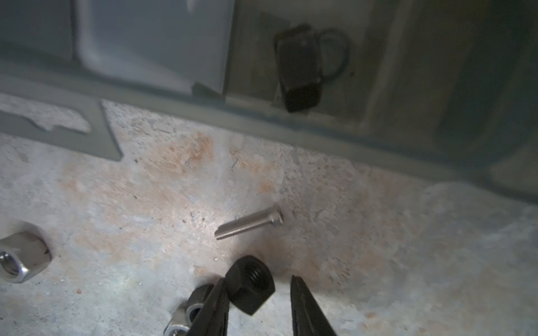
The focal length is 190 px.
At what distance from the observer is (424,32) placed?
0.07 m

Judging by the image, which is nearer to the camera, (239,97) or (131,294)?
(239,97)

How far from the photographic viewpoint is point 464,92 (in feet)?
0.23

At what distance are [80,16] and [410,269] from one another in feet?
0.60

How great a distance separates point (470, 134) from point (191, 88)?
11.4cm

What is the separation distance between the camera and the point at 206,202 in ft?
0.31

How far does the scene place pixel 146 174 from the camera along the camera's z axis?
0.10 m

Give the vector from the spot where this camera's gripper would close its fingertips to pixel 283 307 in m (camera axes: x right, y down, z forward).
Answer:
(0.014, 0.016, 0.011)

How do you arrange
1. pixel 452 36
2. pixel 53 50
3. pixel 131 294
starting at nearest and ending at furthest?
pixel 452 36, pixel 53 50, pixel 131 294

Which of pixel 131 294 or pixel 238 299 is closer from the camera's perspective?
pixel 238 299

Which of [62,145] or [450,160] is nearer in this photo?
[450,160]

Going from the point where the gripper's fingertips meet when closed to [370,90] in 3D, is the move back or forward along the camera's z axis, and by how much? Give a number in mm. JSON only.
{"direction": "back", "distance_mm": 21}

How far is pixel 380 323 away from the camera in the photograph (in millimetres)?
99

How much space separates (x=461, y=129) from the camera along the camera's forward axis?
0.07 metres

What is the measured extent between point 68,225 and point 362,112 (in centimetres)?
16.6

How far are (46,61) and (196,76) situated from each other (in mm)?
73

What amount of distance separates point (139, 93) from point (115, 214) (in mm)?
63

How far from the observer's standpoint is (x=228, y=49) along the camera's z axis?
0.08 meters

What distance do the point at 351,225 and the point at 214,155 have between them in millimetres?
72

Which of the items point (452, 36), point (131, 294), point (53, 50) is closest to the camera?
point (452, 36)

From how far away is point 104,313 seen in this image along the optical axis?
12.6cm

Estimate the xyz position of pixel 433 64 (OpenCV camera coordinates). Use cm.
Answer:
(6.3, -3.9, 6.9)

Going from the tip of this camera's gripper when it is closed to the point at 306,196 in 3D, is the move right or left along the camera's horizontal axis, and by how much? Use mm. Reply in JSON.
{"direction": "right", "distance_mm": 23}

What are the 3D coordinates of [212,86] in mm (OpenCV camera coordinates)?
(-21, -37, 81)

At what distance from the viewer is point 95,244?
0.11 meters

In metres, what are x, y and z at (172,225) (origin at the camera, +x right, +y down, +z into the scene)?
(-0.047, 0.022, 0.101)

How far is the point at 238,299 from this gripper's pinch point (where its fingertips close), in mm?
13
